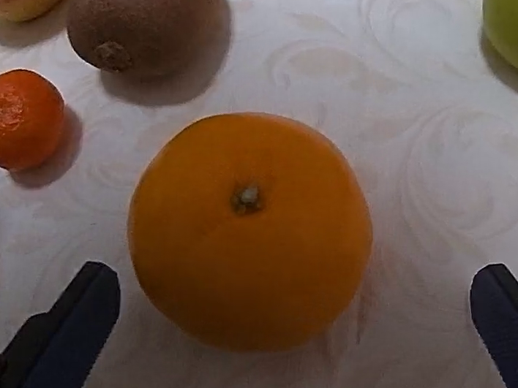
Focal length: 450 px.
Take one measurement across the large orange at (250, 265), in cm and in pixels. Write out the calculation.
Actual size ≈ 5.3 cm
Endpoints: (250, 112), (250, 351)
Apparent size = 351 - 112 = 239 px
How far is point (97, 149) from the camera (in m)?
0.15
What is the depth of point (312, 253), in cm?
8.6
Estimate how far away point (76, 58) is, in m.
0.17
